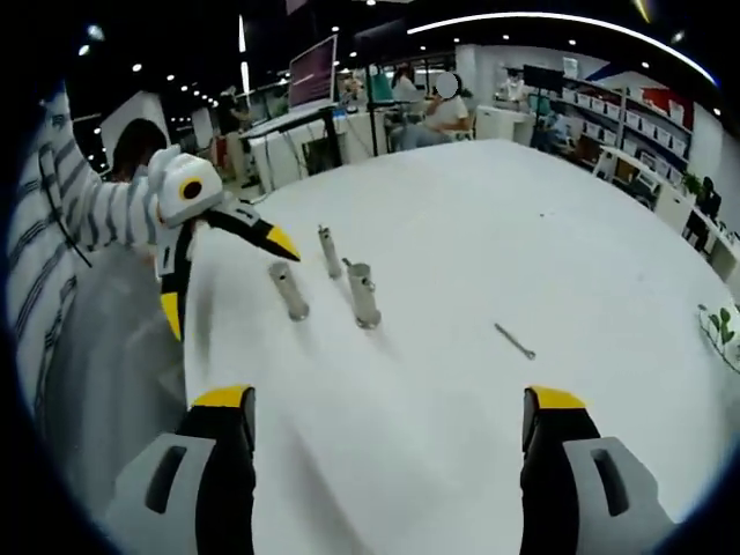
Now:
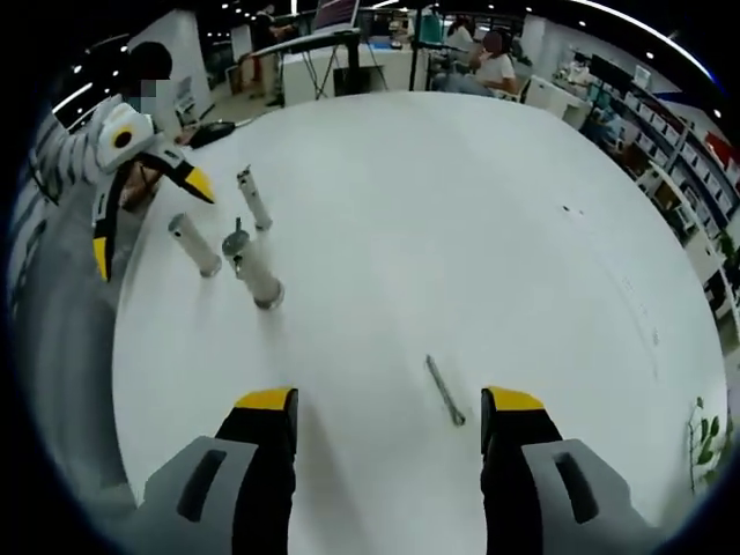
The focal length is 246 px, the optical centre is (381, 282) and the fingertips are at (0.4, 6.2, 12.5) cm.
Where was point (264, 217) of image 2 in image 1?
[337, 267]
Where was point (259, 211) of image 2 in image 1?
[335, 261]
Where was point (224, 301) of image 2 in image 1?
[325, 334]
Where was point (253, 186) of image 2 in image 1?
[331, 241]
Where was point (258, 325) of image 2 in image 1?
[368, 342]
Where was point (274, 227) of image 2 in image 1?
[345, 274]
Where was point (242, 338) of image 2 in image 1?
[357, 354]
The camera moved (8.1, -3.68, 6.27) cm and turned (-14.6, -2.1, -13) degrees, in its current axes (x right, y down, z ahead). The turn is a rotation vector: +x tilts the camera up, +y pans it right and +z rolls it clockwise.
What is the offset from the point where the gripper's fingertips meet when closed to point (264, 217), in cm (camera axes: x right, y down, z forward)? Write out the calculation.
In image 1: (337, 267)
Lens distortion: too large to triangulate
Depth by eye ≈ 20.2 cm
Right of the camera ≈ -10.8 cm
Down from the camera ≈ -6.0 cm
Offset = (right, down, depth) − fingertips = (-10.8, -6.0, 20.2) − (0.4, 6.2, 12.5) = (-11.2, -12.2, 7.7) cm
Between the fingers? no
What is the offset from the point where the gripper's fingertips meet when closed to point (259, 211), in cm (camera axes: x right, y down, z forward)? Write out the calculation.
In image 1: (335, 261)
Lens distortion: too large to triangulate
Depth by eye ≈ 19.3 cm
Right of the camera ≈ -10.9 cm
Down from the camera ≈ -6.4 cm
Offset = (right, down, depth) − fingertips = (-10.9, -6.4, 19.3) − (0.4, 6.2, 12.5) = (-11.3, -12.6, 6.8) cm
Between the fingers? no
